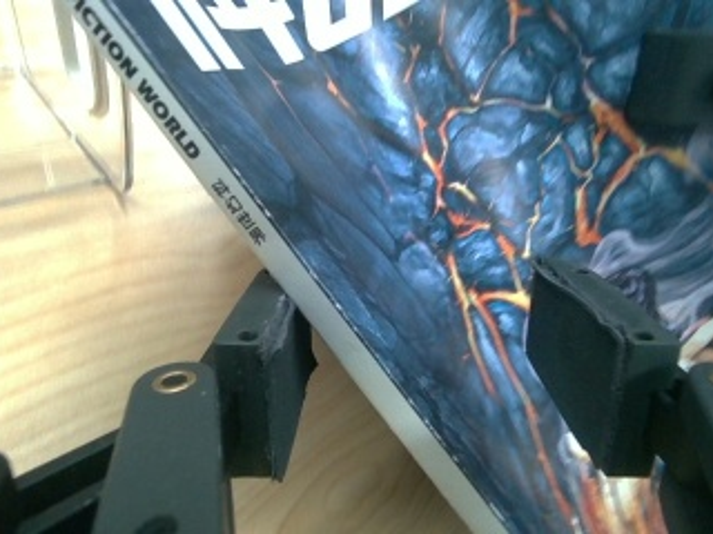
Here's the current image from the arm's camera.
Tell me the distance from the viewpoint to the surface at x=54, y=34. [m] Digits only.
0.322
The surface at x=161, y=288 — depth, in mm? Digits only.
206
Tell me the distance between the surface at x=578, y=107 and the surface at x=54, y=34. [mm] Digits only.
338
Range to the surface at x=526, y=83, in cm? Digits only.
13.5
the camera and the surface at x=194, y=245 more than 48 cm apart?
No
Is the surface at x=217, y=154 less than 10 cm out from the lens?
Yes
